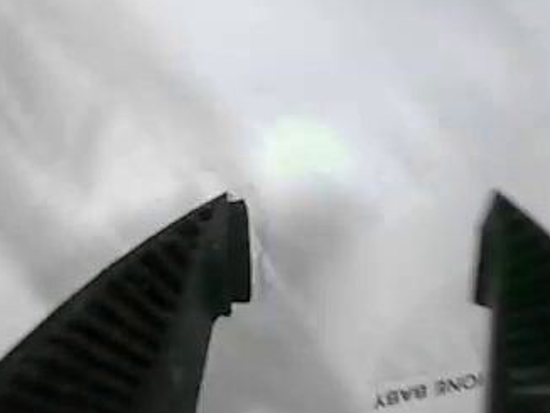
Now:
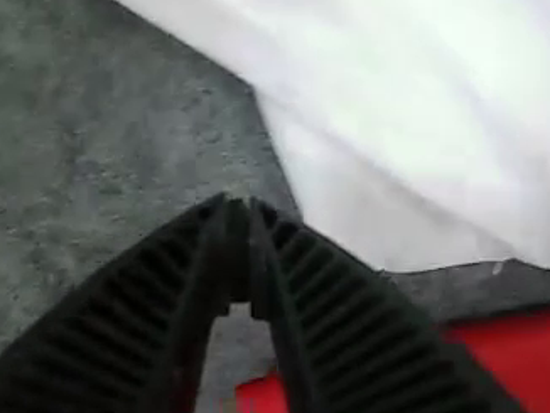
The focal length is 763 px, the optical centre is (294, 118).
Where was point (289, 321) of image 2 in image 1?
on the gripper
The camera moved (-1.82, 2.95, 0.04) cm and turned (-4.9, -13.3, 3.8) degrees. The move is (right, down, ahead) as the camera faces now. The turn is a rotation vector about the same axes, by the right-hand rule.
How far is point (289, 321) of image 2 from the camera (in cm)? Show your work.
Match in image 1: it moves with the camera, so can't triangulate
Estimated depth ≈ 10.4 cm
